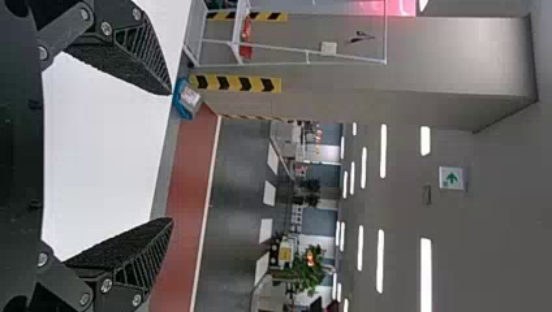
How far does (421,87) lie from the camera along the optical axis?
2159 millimetres

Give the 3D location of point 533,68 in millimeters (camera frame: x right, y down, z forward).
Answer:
(1891, -649, 2098)

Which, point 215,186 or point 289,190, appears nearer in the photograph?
point 215,186

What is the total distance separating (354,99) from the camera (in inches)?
94.03

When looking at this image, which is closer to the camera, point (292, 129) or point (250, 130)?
point (250, 130)

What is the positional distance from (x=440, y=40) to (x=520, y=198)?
1.37 meters

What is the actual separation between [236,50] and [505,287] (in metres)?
2.81

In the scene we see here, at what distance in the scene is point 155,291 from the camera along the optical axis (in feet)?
6.95

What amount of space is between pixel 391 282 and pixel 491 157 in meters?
3.48

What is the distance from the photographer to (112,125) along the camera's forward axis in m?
0.43

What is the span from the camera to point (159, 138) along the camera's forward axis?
0.56 m

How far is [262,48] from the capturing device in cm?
237.5

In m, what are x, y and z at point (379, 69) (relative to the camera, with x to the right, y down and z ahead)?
(0.784, -0.675, 2.227)

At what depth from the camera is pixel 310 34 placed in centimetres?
236.7

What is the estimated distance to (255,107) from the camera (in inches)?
109.52

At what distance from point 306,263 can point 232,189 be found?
19.536ft
